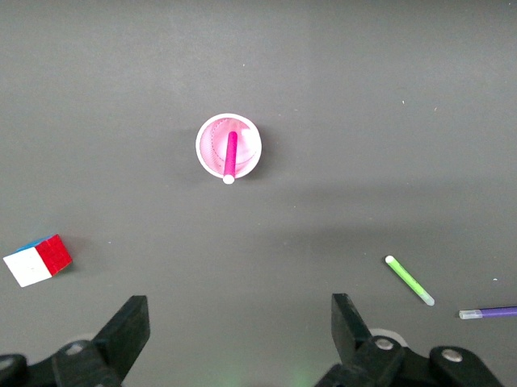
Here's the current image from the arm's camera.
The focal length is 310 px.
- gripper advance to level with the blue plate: Blue plate not visible
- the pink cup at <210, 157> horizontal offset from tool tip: Left: 68 millimeters
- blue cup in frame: No
